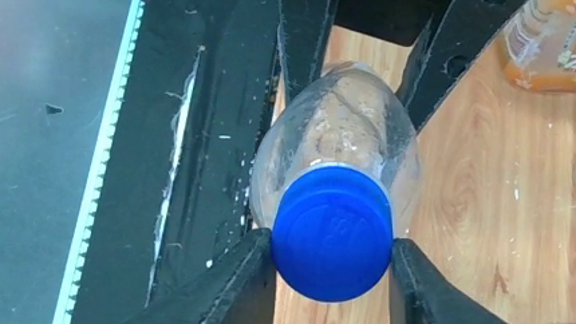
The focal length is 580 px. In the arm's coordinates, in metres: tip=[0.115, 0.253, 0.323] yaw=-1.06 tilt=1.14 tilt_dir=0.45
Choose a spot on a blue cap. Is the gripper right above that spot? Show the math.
Blue cap: at (334, 236)
Spot straight below the gripper: (331, 248)
Offset right in the picture ≈ 0.000 m
Offset up in the picture ≈ 0.000 m
Picture right, in the arm's axes = (cos(yaw), sin(yaw)) = (cos(-1.06), sin(-1.06)) = (0.489, -0.872)
Picture up, in the arm's axes = (-sin(yaw), cos(yaw)) = (0.872, 0.489)
Move = offset right × picture right + offset up × picture up = 0.000 × (0.489, -0.872) + 0.000 × (0.872, 0.489) = (0.000, 0.000) m
Goal = tip + move = (0.115, 0.253) + (0.000, 0.000) = (0.115, 0.253) m
Length of the move = √(0.000² + 0.000²) = 0.000 m
Lined up (within 0.02 m)? 0.000 < 0.02, so yes
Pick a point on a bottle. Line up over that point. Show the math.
Bottle: at (334, 176)
Spot straight below the gripper: (331, 248)
Offset right in the picture ≈ 0.000 m
Offset up in the picture ≈ 0.016 m
Picture right, in the arm's axes = (cos(yaw), sin(yaw)) = (cos(-1.06), sin(-1.06)) = (0.489, -0.872)
Picture up, in the arm's axes = (-sin(yaw), cos(yaw)) = (0.872, 0.489)
Move = offset right × picture right + offset up × picture up = 0.000 × (0.489, -0.872) + 0.016 × (0.872, 0.489) = (0.014, 0.008) m
Goal = tip + move = (0.115, 0.253) + (0.014, 0.008) = (0.129, 0.261) m
Length of the move = √(0.014² + 0.008²) = 0.016 m
Lined up before the move (within 0.02 m)? 0.016 < 0.02, so yes
